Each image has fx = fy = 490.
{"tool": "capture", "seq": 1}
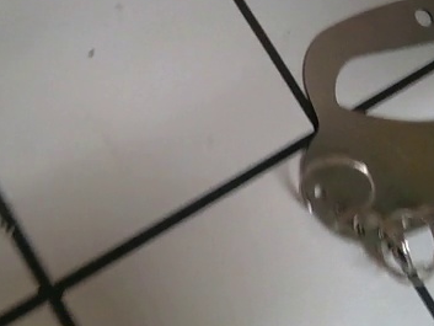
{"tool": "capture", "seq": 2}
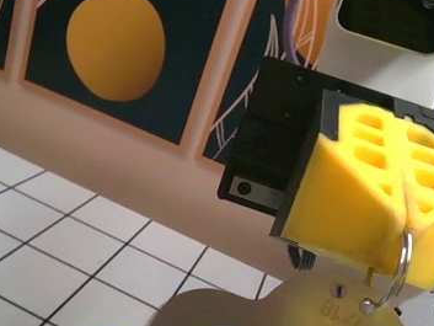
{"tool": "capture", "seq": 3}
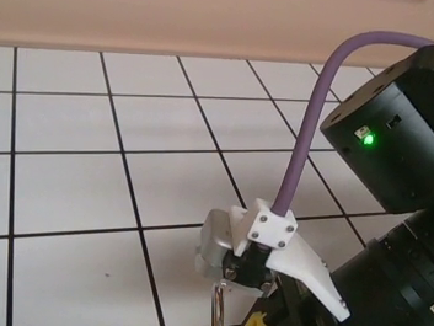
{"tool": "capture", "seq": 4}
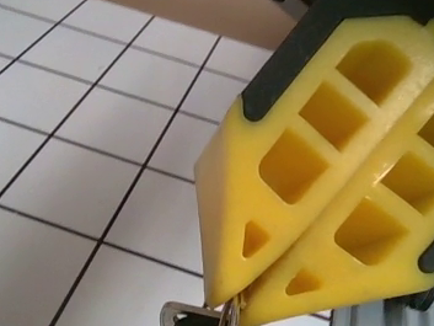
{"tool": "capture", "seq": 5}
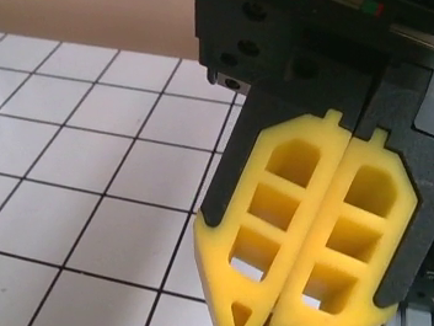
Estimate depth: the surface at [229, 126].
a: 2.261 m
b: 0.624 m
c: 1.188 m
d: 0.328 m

b: 0.624 m

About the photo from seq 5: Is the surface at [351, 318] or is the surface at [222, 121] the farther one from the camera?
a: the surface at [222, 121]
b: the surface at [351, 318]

a: the surface at [222, 121]

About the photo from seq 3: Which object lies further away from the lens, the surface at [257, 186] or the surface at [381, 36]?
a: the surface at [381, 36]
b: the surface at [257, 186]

b: the surface at [257, 186]

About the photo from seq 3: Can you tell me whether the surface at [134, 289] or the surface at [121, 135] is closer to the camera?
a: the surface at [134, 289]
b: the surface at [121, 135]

a: the surface at [134, 289]

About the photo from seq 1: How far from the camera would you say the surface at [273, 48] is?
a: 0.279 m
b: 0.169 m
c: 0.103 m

b: 0.169 m

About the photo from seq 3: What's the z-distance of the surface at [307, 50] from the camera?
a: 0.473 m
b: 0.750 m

b: 0.750 m

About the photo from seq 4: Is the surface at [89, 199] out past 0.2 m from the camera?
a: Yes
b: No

a: Yes

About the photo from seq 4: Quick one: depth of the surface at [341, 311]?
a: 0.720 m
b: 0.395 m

b: 0.395 m

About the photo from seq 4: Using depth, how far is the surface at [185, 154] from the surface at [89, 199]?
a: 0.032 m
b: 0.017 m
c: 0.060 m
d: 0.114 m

d: 0.114 m

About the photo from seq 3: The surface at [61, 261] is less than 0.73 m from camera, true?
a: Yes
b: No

a: Yes

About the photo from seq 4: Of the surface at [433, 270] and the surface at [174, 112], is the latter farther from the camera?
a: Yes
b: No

a: Yes

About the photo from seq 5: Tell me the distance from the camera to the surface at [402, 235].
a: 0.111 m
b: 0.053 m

a: 0.111 m

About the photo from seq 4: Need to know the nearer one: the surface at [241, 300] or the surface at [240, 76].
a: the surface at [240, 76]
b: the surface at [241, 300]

b: the surface at [241, 300]

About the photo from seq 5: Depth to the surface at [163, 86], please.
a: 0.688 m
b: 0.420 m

a: 0.688 m

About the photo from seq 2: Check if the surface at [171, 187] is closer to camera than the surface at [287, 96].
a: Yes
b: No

b: No

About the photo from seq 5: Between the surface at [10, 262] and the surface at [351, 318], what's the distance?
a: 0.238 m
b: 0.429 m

b: 0.429 m

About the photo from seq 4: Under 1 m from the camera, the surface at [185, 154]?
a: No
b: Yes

b: Yes

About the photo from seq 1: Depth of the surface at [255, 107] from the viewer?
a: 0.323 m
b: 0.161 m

b: 0.161 m

